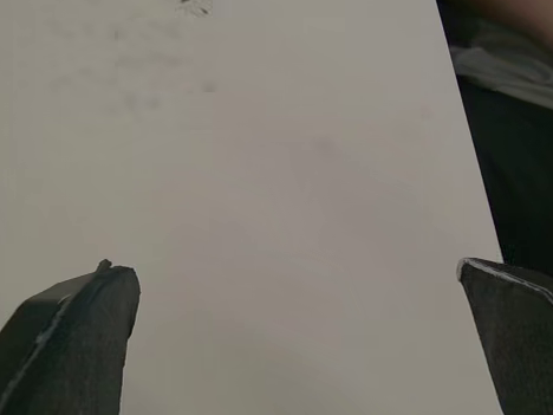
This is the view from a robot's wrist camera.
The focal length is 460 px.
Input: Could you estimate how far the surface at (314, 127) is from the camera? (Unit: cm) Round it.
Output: 20
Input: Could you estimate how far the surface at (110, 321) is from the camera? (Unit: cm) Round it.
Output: 8
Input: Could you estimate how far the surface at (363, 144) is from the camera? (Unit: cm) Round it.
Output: 19
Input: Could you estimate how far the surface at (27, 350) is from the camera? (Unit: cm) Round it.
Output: 6
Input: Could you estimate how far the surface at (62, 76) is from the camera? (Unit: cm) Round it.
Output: 19
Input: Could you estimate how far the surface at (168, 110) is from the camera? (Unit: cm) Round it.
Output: 19
